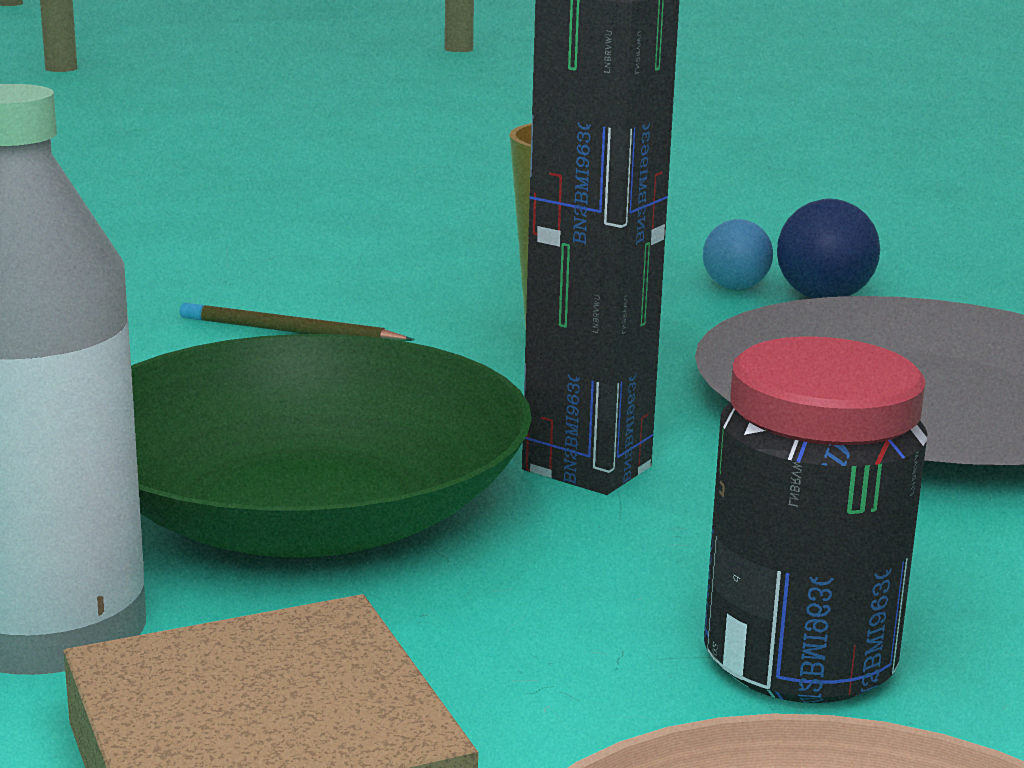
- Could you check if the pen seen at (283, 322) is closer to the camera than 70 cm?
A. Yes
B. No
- B
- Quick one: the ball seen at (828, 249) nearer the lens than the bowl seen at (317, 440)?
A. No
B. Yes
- A
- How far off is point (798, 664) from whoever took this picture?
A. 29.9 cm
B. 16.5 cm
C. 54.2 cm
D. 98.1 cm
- C
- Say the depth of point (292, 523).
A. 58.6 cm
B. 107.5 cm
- A
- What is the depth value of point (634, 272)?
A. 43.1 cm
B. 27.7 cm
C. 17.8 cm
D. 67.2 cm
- D
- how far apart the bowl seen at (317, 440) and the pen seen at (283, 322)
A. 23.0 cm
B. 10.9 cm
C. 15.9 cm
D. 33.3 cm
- C
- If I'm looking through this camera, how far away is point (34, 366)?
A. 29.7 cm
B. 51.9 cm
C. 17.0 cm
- B
